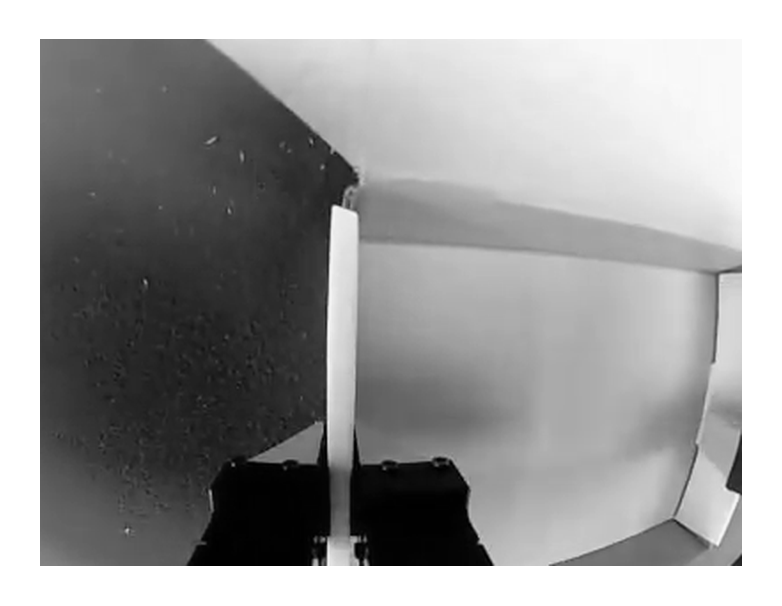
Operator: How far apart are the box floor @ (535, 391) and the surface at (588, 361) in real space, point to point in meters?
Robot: 0.026 m.
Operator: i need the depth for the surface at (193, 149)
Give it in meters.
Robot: 0.106 m.
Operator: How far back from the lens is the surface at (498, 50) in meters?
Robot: 0.121 m.
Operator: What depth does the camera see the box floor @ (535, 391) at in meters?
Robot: 0.123 m.
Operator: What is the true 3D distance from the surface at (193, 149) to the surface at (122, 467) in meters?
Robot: 0.121 m.
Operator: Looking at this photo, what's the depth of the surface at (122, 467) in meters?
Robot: 0.104 m.
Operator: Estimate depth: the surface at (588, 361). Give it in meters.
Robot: 0.126 m.
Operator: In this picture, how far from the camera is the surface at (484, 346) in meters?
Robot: 0.119 m.
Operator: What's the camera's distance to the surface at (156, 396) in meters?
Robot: 0.106 m.
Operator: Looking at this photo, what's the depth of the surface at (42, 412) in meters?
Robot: 0.097 m.
